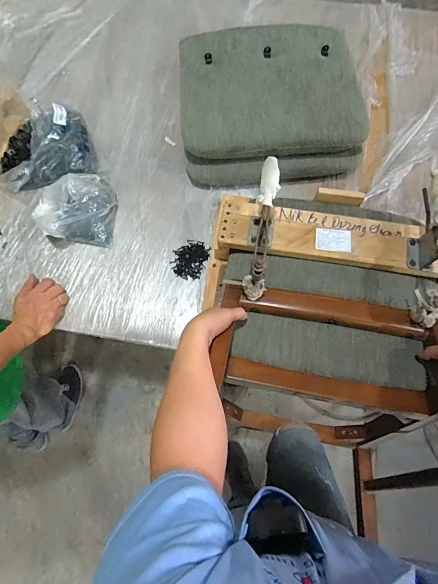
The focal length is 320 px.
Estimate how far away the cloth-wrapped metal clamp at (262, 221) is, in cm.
62.3
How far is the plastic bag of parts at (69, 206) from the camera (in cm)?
76.6
